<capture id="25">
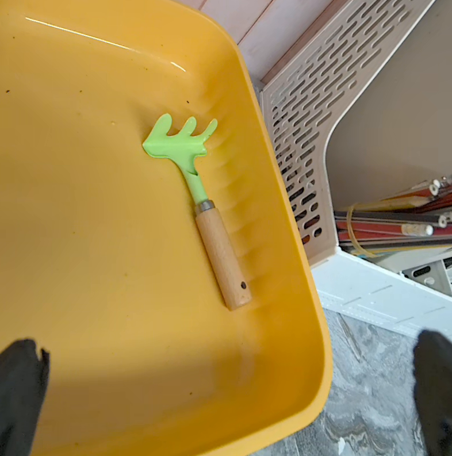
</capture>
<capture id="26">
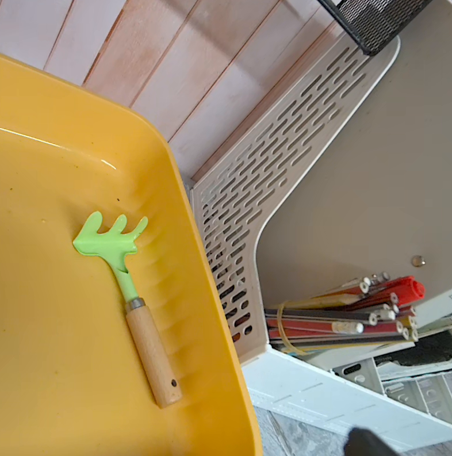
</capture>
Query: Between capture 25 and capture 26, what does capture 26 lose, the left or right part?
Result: left
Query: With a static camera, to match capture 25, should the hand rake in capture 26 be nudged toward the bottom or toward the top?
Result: toward the top
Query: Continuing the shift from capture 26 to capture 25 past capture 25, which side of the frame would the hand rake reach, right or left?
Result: right
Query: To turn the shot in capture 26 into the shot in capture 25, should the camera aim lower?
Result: yes
